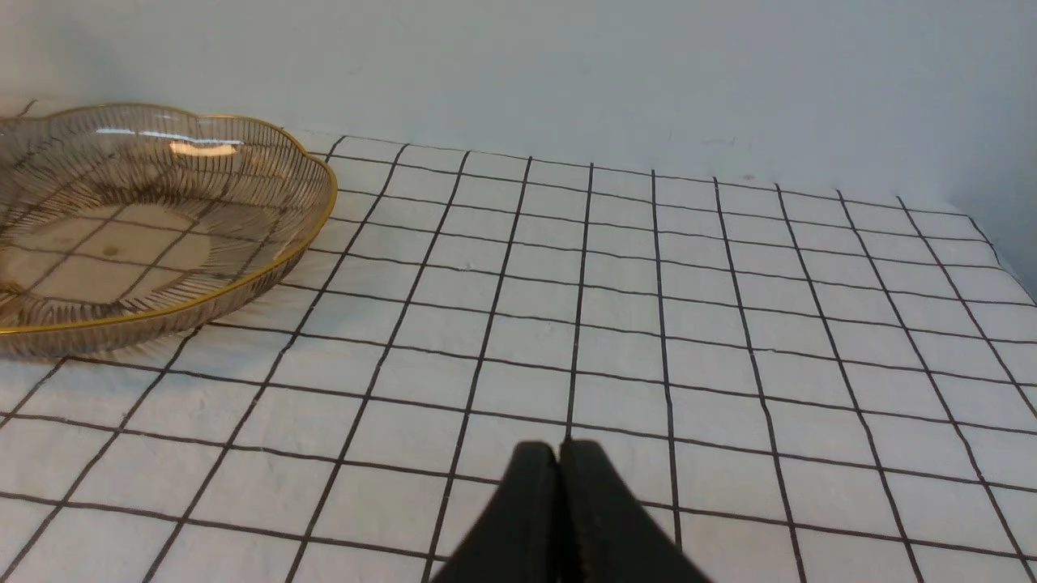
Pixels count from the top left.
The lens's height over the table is 26.3 cm.
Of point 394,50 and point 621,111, point 394,50 is higher.
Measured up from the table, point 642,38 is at 10.7 cm.
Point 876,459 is 0.0 cm above the table.
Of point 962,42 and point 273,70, point 962,42 is higher.
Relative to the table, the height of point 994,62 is 12.0 cm.
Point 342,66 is 5.8 cm above the table.
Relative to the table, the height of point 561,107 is 4.6 cm.
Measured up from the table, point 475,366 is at 0.0 cm.
